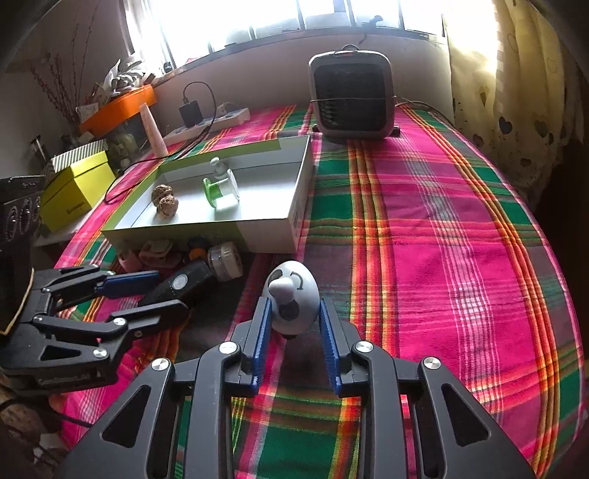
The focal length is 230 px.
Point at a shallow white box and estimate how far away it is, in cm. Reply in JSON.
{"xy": [272, 172], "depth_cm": 26.0}
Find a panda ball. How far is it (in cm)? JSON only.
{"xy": [291, 288], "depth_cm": 11.7}
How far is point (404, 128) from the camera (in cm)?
31.4
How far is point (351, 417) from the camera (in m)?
0.09
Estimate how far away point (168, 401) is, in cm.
5.3
